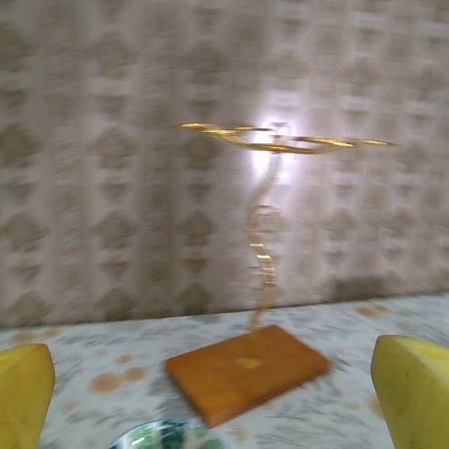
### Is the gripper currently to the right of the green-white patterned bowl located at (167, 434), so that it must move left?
yes

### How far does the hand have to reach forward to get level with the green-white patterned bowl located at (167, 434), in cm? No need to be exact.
around 16 centimetres

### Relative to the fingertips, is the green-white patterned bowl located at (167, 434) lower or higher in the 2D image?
lower

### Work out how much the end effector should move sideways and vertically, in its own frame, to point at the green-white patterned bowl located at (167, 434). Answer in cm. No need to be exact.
left by 4 centimetres / down by 27 centimetres

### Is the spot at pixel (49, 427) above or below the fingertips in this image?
below

